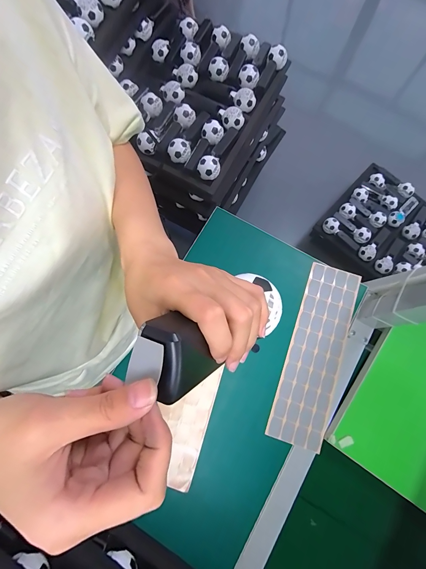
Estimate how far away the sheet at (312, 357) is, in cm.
54.7
